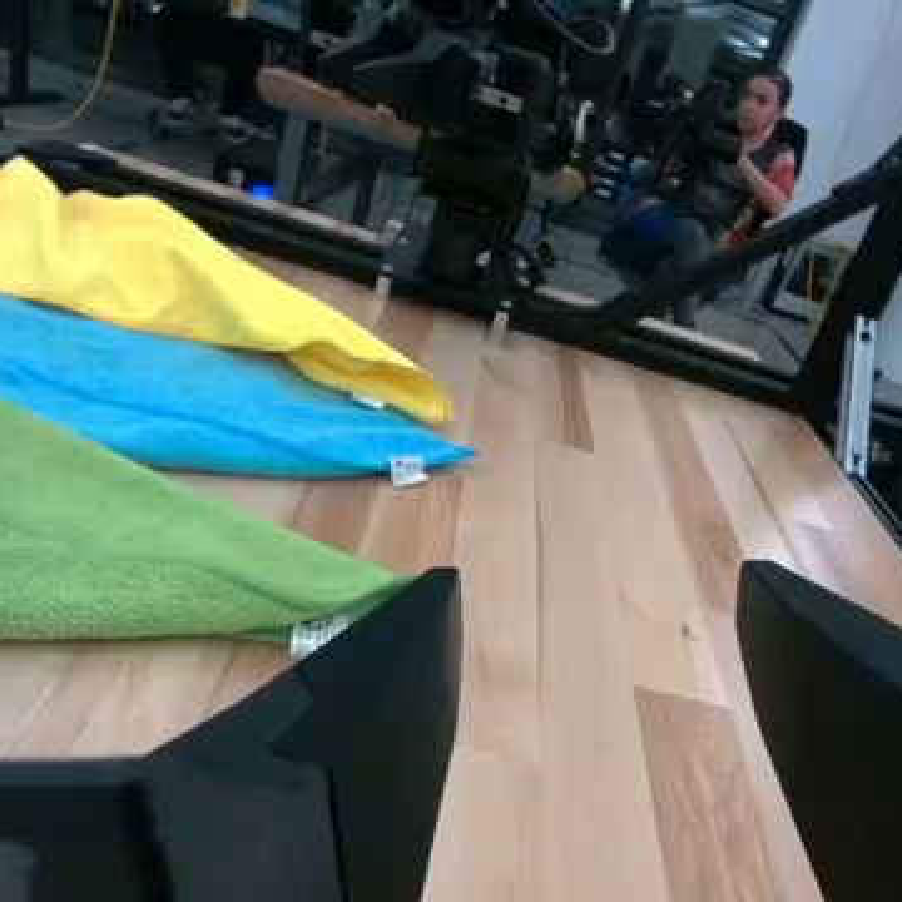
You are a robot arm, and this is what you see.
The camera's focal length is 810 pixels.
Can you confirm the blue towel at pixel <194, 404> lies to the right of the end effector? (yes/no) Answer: No
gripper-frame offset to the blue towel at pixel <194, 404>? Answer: Left by 0.188 m / down by 0.066 m / forward by 0.323 m
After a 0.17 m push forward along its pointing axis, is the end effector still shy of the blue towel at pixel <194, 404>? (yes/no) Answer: Yes
